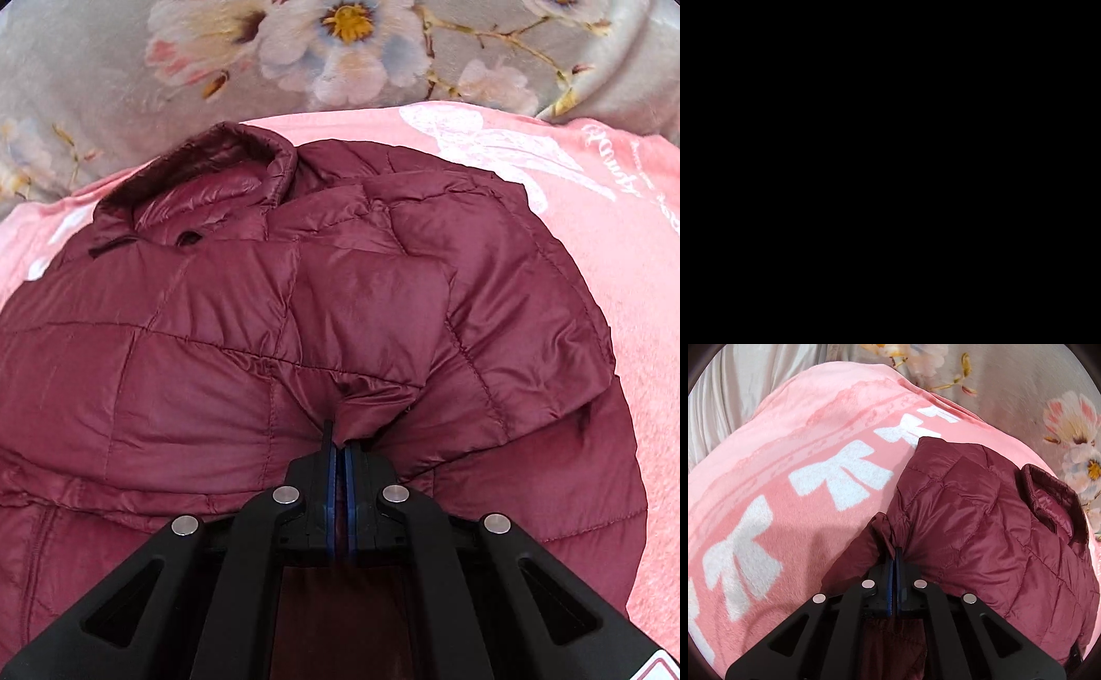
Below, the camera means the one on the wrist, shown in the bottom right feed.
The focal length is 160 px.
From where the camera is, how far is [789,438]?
203 mm

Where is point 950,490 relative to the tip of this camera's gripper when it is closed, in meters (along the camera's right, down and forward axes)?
(0.051, -0.054, 0.006)

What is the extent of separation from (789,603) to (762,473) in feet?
0.53

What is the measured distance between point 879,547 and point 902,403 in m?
0.32

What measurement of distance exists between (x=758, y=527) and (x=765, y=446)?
0.17m

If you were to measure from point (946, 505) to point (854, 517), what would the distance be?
0.08 meters

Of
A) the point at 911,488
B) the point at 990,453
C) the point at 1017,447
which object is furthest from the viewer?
the point at 1017,447

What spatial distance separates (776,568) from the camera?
9.3 centimetres

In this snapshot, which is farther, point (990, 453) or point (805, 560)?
point (990, 453)

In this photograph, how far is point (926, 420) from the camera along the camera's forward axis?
0.28 m

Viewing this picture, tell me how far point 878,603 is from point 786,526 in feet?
0.35

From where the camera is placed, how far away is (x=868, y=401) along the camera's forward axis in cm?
25.9

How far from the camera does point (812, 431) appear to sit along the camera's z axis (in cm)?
22.1

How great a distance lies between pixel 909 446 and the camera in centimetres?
23.1

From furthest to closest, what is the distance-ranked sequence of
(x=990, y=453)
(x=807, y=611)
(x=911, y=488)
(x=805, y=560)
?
(x=990, y=453), (x=911, y=488), (x=805, y=560), (x=807, y=611)

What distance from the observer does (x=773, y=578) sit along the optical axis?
88mm

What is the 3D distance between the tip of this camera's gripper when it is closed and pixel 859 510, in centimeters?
5.0

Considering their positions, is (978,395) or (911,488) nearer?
(911,488)

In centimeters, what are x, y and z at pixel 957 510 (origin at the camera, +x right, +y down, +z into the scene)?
(5.2, -0.1, 12.5)

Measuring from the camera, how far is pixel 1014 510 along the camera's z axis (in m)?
0.14

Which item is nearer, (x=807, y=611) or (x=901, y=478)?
(x=807, y=611)

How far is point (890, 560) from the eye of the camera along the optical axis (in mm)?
98

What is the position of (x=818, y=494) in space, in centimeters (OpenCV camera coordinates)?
(-7.4, -1.6, 14.3)

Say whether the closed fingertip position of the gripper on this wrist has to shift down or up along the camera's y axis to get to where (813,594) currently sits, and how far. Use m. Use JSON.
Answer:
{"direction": "down", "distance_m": 0.026}

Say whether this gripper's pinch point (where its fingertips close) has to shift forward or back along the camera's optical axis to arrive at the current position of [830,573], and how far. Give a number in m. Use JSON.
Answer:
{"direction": "back", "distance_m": 0.030}

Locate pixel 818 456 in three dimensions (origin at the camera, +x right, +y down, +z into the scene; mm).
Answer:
(-98, -70, 179)

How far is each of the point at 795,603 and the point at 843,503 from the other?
0.10m
